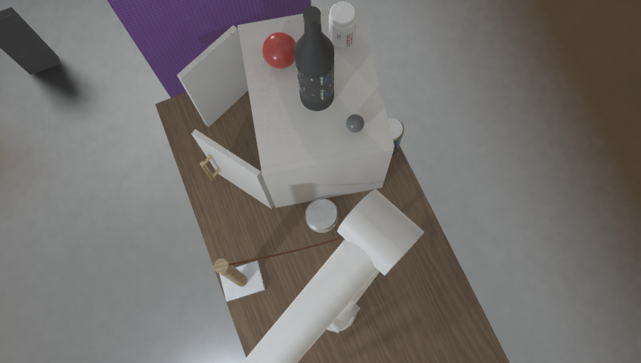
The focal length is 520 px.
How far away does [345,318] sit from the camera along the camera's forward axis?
3.831 feet

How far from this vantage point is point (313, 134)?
1.139 meters

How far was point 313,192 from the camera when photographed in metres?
1.313

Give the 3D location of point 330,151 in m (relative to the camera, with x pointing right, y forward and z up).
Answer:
(0.022, 1.126, 0.064)

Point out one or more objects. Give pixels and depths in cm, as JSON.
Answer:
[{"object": "bottle", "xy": [314, 63], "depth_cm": 97.0}, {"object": "can", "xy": [321, 215], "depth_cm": 133.6}, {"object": "jar", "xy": [342, 24], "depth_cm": 111.2}, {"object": "ball", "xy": [354, 123], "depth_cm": 110.3}]

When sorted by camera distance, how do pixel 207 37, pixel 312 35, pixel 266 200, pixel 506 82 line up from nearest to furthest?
pixel 312 35 → pixel 266 200 → pixel 207 37 → pixel 506 82

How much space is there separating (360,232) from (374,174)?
62.0cm

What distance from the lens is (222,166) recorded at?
127.0 cm

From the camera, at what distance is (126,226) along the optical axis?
222.5cm

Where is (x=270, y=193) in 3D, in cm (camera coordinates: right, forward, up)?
(-11.9, 125.8, -3.0)

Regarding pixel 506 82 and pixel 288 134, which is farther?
pixel 506 82

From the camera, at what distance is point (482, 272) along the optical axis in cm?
213.3

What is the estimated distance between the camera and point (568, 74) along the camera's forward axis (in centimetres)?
239.2

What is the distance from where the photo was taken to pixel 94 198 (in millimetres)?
2266

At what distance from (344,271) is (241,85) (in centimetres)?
88.3

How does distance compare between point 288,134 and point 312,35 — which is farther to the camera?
point 288,134

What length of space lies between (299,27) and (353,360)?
80.2 cm

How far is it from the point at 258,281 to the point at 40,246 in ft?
4.473
